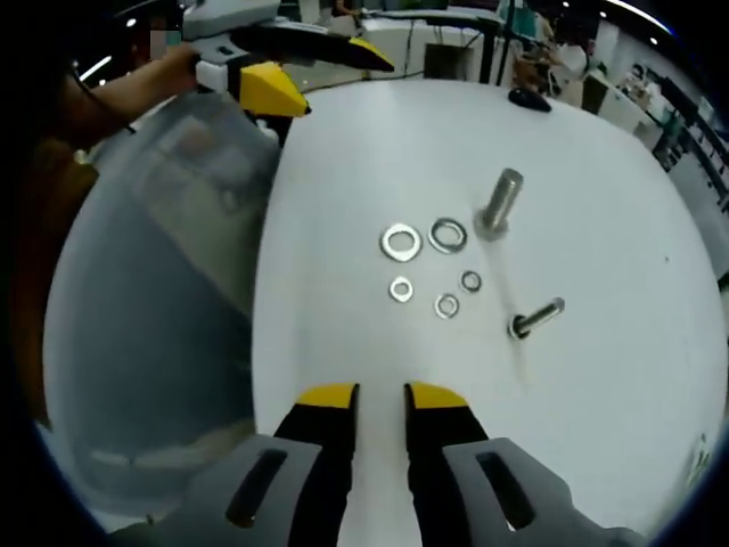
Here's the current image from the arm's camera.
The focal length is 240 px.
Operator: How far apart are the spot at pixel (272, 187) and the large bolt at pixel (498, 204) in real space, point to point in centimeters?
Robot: approximately 23.6 cm
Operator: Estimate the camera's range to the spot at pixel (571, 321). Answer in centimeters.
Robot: approximately 15.6 cm
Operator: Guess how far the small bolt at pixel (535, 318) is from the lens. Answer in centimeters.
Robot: approximately 13.2 cm
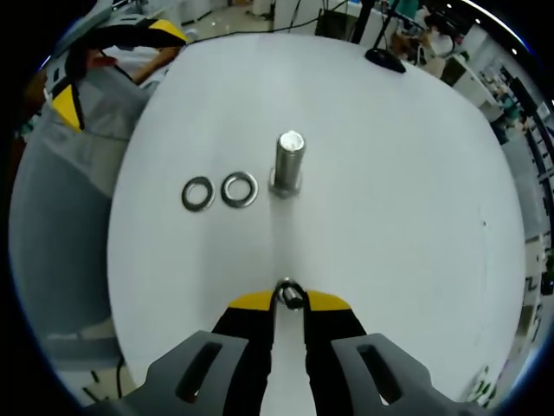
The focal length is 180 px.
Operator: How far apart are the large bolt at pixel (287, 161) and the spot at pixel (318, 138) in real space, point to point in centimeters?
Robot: approximately 9.2 cm
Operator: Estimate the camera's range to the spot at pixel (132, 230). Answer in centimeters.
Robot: approximately 14.8 cm
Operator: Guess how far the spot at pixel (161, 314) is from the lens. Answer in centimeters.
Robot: approximately 12.9 cm
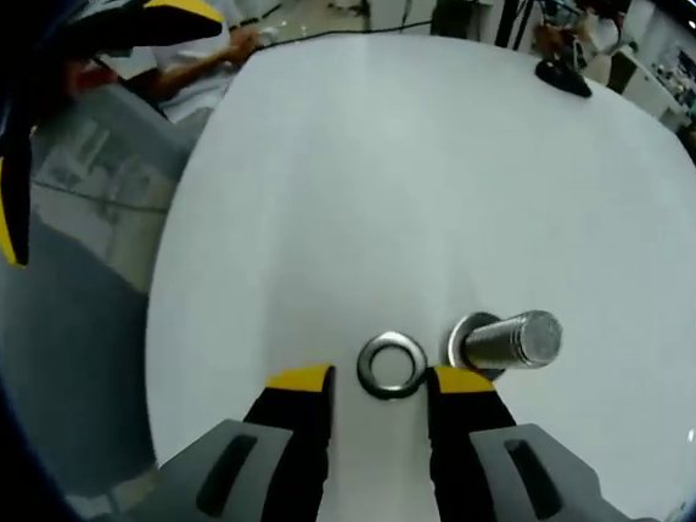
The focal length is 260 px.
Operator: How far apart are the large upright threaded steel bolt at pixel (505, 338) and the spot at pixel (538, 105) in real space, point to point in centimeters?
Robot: approximately 27.9 cm
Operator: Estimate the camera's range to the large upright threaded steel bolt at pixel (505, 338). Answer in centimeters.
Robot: approximately 6.8 cm
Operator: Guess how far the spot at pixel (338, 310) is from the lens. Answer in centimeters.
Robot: approximately 13.4 cm
